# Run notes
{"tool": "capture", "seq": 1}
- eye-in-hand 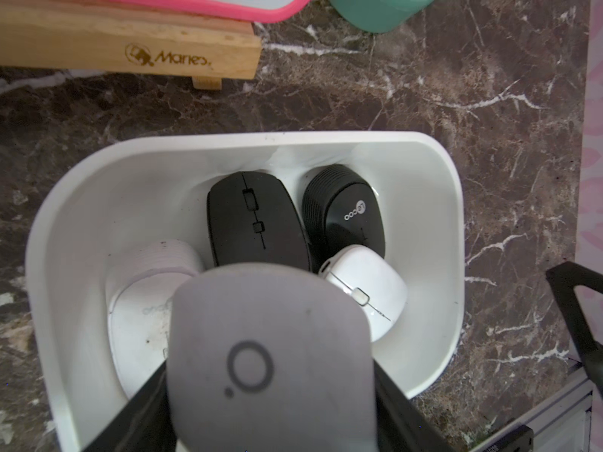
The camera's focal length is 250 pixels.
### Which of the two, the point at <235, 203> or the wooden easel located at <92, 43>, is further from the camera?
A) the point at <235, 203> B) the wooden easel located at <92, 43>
A

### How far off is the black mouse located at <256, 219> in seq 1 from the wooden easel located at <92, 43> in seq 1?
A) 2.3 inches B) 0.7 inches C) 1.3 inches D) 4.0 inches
D

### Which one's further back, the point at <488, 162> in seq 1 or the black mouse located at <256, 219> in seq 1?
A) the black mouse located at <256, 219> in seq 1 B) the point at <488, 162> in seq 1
B

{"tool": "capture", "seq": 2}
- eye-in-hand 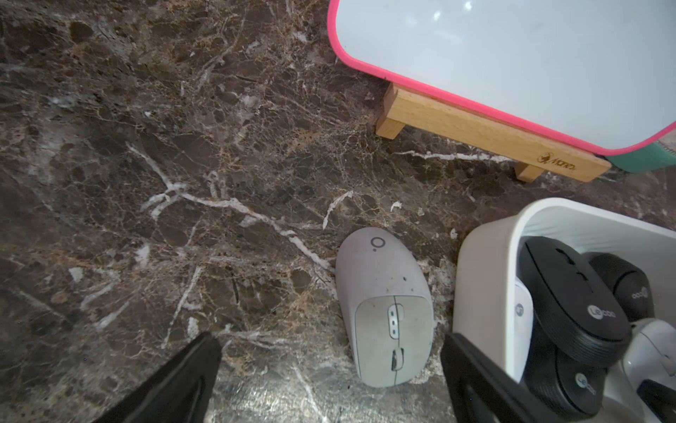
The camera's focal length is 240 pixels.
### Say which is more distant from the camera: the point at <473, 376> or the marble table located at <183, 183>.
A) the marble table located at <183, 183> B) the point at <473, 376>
A

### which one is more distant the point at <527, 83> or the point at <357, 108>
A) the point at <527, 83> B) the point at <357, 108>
B

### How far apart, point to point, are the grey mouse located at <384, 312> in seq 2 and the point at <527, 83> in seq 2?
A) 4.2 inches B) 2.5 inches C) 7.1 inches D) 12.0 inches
C

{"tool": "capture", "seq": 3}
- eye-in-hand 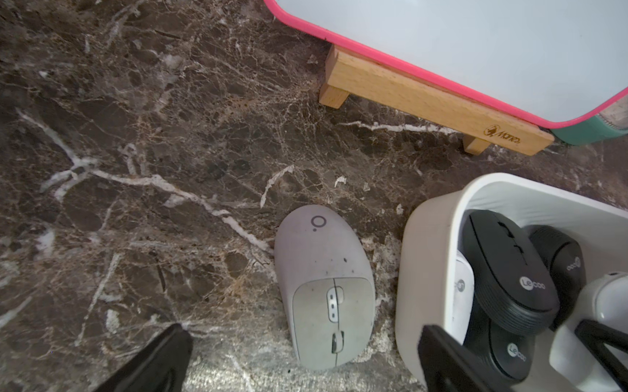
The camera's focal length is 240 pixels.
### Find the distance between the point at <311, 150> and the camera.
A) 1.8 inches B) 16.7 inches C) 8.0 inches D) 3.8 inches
C

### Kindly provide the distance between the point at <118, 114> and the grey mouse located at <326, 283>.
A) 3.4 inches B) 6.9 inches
B

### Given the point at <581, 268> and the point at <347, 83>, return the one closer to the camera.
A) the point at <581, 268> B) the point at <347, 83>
B

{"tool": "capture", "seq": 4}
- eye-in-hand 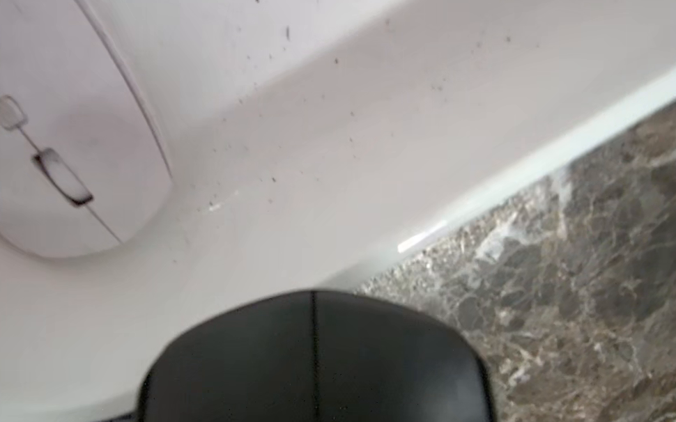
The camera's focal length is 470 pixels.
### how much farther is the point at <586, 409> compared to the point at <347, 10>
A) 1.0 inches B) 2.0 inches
B

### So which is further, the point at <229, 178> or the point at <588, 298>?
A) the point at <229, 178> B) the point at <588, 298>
B

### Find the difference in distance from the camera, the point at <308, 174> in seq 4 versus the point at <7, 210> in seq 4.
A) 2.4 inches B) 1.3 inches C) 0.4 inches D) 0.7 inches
B

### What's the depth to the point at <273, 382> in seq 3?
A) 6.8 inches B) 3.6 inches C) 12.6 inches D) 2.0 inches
A

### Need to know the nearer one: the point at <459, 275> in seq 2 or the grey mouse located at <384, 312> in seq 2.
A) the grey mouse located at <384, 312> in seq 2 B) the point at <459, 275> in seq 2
A

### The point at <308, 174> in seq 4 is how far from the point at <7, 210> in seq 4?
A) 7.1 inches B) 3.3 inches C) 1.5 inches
B

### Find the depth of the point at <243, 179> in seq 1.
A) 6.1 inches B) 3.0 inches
A

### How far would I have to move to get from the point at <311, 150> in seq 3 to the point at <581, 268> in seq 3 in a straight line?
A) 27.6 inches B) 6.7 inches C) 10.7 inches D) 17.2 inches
C

